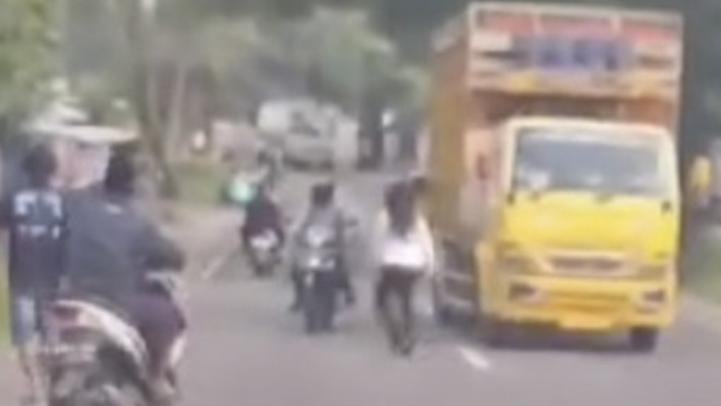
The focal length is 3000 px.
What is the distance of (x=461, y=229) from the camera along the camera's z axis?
33.0m

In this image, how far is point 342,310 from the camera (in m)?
35.6

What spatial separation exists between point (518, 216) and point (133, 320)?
462 inches

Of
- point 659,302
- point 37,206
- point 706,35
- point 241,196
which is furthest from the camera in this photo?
point 241,196

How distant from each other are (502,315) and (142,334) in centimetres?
1173

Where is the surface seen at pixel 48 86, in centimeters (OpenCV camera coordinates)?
(-424, -158, 4085)

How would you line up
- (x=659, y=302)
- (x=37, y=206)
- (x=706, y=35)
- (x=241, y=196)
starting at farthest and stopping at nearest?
(x=241, y=196) > (x=706, y=35) > (x=659, y=302) > (x=37, y=206)

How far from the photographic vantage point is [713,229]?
172 ft

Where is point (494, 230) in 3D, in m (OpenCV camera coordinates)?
(1.35, 0.28, 30.20)

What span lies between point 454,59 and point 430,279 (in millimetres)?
2586

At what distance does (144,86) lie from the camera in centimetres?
7777

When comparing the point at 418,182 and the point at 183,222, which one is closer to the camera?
the point at 418,182

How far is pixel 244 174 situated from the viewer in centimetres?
6457

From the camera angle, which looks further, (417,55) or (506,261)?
(417,55)

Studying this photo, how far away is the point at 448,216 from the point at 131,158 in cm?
1554

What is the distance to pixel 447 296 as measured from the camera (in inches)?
1333

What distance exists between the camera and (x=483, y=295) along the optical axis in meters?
30.6

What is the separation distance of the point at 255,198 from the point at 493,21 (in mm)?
12520

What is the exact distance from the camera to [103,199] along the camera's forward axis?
1905cm

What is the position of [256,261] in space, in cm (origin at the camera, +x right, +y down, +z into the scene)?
(-154, 87, 4475)

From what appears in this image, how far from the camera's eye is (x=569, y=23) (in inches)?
1293

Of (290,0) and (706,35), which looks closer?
(706,35)

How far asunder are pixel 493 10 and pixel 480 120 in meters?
1.23
